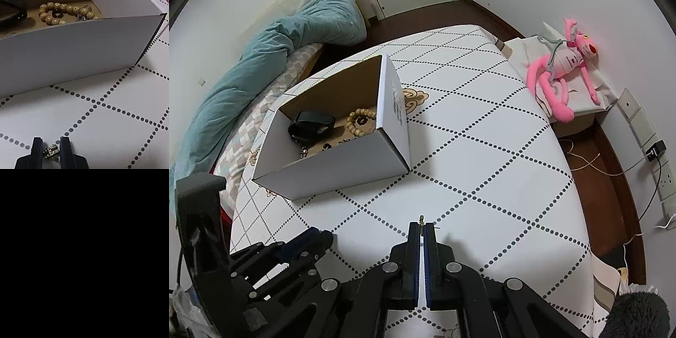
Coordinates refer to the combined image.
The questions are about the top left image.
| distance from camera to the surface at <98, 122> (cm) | 14 |
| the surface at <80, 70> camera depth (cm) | 14 |
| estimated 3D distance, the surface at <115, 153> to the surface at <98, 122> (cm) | 3 |
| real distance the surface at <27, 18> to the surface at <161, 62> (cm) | 16 |
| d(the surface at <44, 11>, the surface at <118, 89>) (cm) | 12 |
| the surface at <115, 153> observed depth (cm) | 13 |
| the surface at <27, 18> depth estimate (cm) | 18 |
